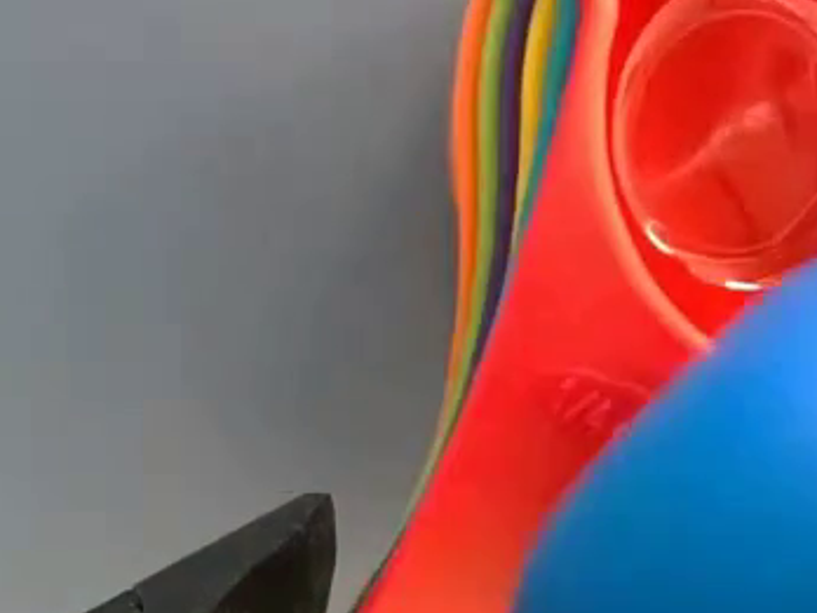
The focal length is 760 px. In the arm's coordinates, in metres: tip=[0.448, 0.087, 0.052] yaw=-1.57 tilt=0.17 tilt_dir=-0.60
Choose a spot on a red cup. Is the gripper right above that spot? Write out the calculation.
Red cup: pixel (799, 149)
Where the gripper would land: (583, 538)
Gap right in the picture ≈ 0.038 m
Gap up in the picture ≈ 0.056 m
Picture right, in the arm's axes = (cos(yaw), sin(yaw)) = (cos(-1.57), sin(-1.57)) = (0.001, -1.000)
Picture up, in the arm's axes = (-sin(yaw), cos(yaw)) = (1.000, 0.001)
Move = gap right × picture right + gap up × picture up = 0.038 × (0.001, -1.000) + 0.056 × (1.000, 0.001) = (0.056, -0.038) m
Target = tip + move = (0.448, 0.087) + (0.056, -0.038) = (0.504, 0.049) m
Distance to move = √(0.056² + (-0.038)²) = 0.068 m
Lined up (within 0.02 m)? 0.068 ≥ 0.02, so no
